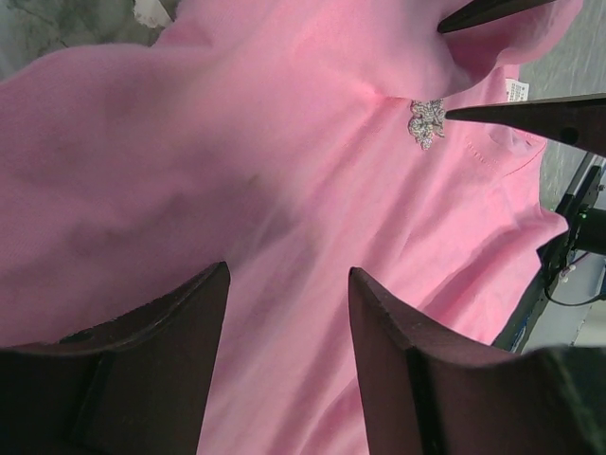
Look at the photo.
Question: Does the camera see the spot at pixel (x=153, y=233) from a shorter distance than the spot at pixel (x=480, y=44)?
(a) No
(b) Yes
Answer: b

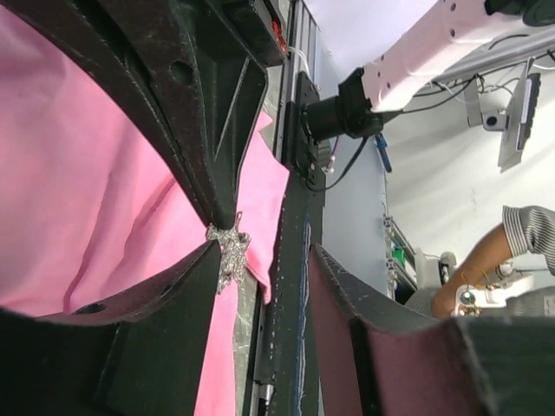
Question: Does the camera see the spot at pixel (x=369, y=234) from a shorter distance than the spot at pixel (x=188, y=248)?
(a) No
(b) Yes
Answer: a

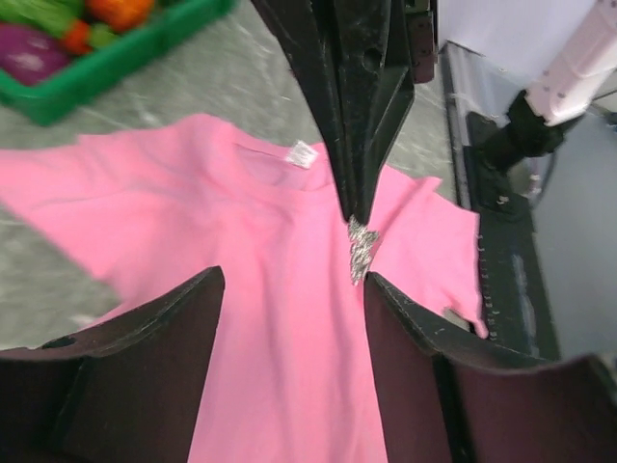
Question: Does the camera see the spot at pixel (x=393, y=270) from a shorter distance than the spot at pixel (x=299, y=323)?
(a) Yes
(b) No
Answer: b

